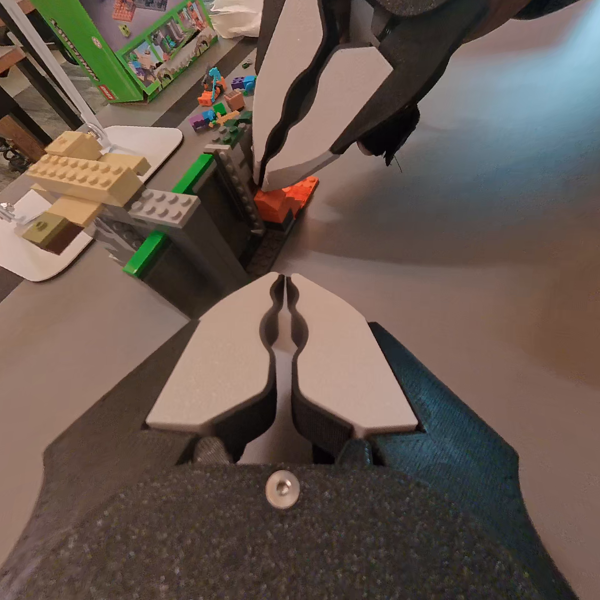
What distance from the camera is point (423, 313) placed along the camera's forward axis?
163 millimetres

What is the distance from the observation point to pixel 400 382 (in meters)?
0.076

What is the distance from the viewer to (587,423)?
126 millimetres

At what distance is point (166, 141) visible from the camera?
12.43 inches

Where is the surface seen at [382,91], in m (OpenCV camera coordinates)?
(0.035, -0.090, 0.122)

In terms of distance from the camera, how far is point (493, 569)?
43 millimetres

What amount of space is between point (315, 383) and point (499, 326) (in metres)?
0.127

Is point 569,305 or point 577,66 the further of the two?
point 577,66

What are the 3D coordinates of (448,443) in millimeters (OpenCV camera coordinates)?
(32, 31, 63)

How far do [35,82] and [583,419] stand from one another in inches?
85.55

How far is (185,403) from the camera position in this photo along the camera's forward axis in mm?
67

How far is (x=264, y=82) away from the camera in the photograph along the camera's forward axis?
14.4 centimetres

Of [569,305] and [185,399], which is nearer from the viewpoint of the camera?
[185,399]

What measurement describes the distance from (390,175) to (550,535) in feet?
0.715

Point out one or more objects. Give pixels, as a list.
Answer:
- orange plate (288,197)

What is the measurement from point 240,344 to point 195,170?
11.2 cm

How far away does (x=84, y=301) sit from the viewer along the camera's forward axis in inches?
8.73

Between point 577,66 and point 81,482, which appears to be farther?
point 577,66
